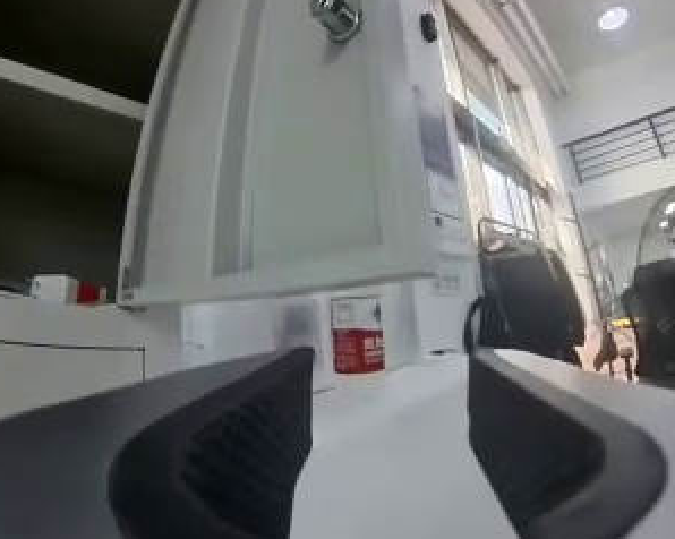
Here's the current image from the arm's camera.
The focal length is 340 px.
Let me know the depth of the surface at (583, 152). 492 cm.
Find the door. Give the pixel, then the depth in centimeters. If it isn't there, say "can't see it". (315, 109), 16 cm
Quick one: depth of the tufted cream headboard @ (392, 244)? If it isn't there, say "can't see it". can't see it
